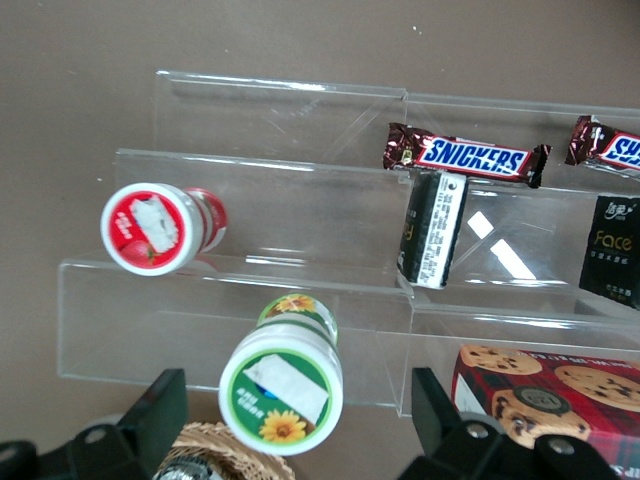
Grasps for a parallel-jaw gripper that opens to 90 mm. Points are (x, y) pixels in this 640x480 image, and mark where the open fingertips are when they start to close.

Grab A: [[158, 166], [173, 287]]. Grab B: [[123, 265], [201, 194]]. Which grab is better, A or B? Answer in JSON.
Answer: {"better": "A", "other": "blocked"}

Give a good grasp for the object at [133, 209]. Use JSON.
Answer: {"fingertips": [[157, 168], [180, 285]]}

